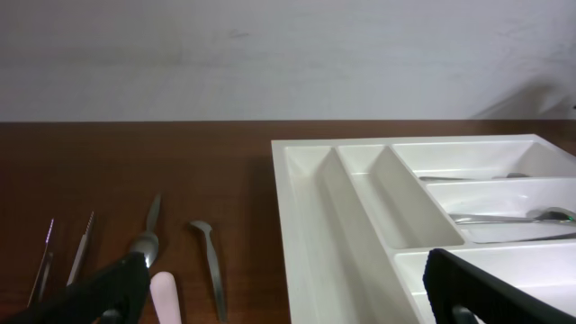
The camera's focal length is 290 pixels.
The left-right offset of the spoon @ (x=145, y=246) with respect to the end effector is 14.9cm to the left.
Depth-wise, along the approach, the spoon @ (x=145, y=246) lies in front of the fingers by 16.2cm.
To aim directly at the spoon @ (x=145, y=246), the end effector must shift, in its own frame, down.
